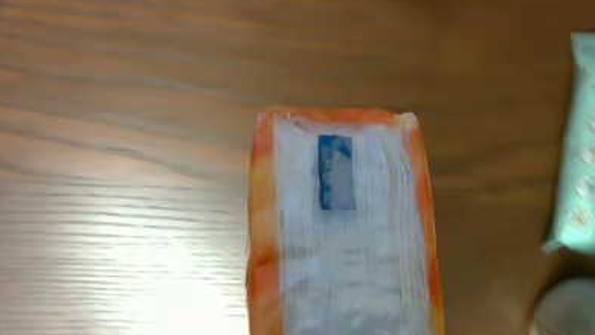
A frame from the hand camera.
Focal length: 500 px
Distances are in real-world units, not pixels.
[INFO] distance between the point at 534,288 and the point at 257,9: 24.4 centimeters
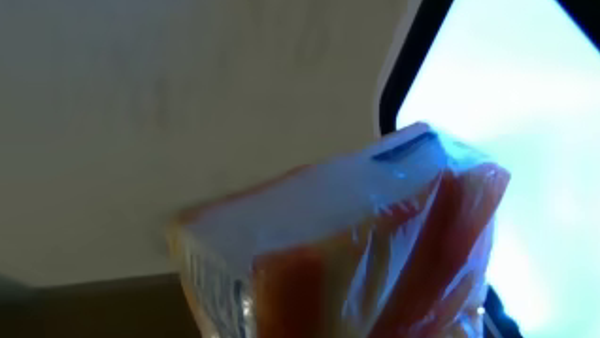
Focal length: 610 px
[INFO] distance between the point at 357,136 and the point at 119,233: 27.6 centimeters
